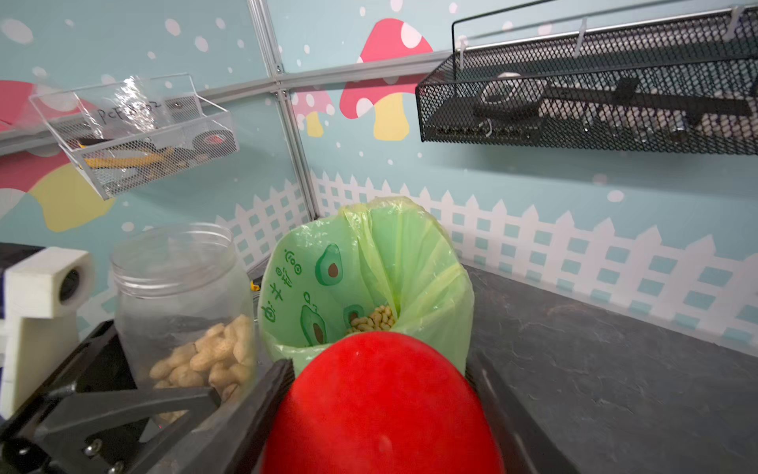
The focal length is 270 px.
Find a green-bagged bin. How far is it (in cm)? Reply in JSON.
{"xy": [364, 259], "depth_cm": 42.1}
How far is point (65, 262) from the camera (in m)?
0.153
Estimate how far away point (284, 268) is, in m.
0.345
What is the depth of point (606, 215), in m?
0.482
